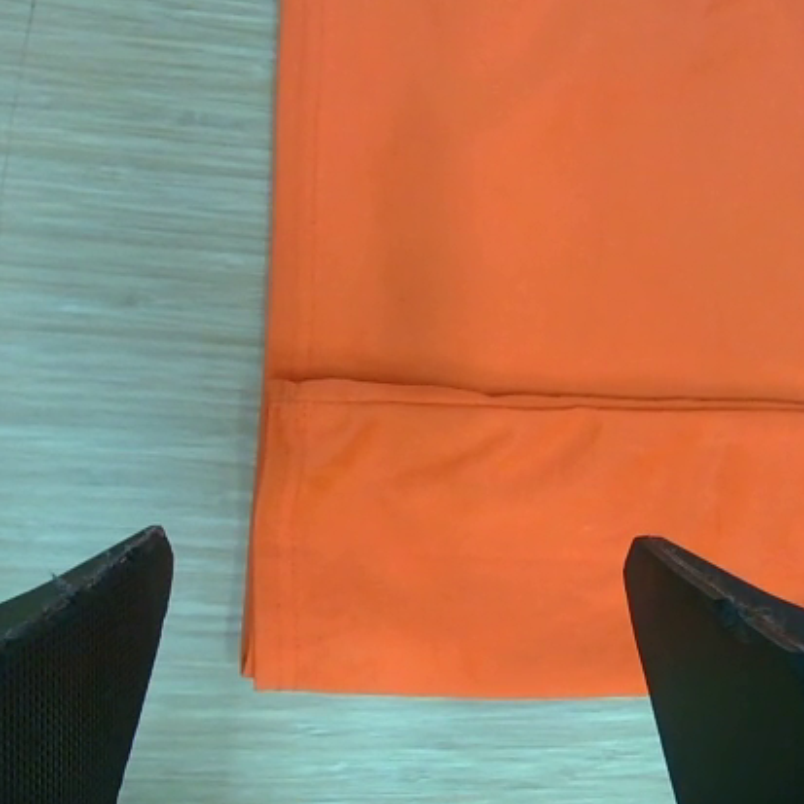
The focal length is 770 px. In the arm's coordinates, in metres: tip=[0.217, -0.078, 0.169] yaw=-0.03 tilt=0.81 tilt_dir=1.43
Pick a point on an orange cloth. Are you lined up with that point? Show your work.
Orange cloth: pixel (674, 261)
Going straight down, the gripper lands at: (361, 472)
Error right in the image ≈ 0.127 m
Error up in the image ≈ 0.086 m
Image right, in the arm's axes = (cos(yaw), sin(yaw)) = (cos(-0.03), sin(-0.03)) = (1.000, -0.030)
Image up, in the arm's axes = (-sin(yaw), cos(yaw)) = (0.030, 1.000)
Move = error right · image right + error up · image up = 0.127 · (1.000, -0.030) + 0.086 · (0.030, 1.000) = (0.130, 0.082) m
Goal = tip + move = (0.217, -0.078) + (0.130, 0.082) = (0.347, 0.004) m
Length of the move = √(0.130² + 0.082²) = 0.154 m
Lined up (within 0.02 m)? 0.154 ≥ 0.02, so no
